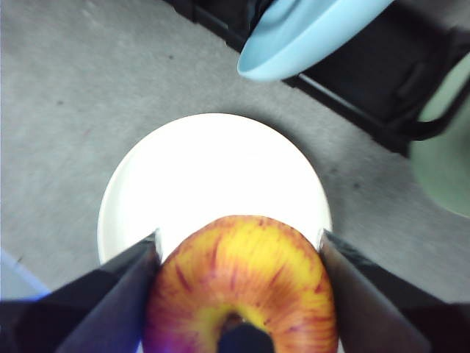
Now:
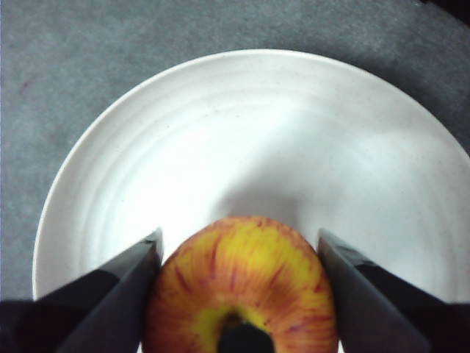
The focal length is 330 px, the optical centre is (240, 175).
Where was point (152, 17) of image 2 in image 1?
[158, 95]
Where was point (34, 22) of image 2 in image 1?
[92, 97]
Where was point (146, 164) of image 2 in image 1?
[157, 170]
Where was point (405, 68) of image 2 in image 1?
[286, 118]
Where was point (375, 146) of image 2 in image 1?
[270, 156]
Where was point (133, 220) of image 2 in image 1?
[150, 201]
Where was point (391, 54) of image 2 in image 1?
[279, 111]
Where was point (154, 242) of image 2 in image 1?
on the gripper
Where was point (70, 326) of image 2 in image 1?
on the gripper
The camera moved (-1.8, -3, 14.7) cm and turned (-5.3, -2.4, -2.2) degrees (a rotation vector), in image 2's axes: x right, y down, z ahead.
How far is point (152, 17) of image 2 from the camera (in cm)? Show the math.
Same point in image 1: (158, 95)
Lens distortion: small
With the camera's turn undone = (158, 95) rotated by (5.3, 2.4, 2.2) degrees = (174, 60)
Parallax in y = 60 - 17 = 43 px
Pixels from centre = 60 - 175 = -115 px
Depth = (focal length * move down - pixels from centre * move ahead) / parallax = (330 * (-3) - (-115) * 14.7) / 43 = (-990 - (-1690.5)) / 43 = 700.5 / 43 = 16.3 cm
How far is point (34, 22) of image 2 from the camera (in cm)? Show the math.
Same point in image 1: (92, 97)
Lens distortion: small
With the camera's turn undone = (92, 97) rotated by (5.3, 2.4, 2.2) degrees = (108, 60)
Parallax in x = 108 - 34 = 74 px
Pixels from centre = 108 - 240 = -132 px
Depth = (focal length * move right - pixels from centre * move ahead) / parallax = (330 * (-1.8) - (-132) * 14.7) / 74 = (-594 - (-1940.4)) / 74 = 1346.4 / 74 = 18.2 cm
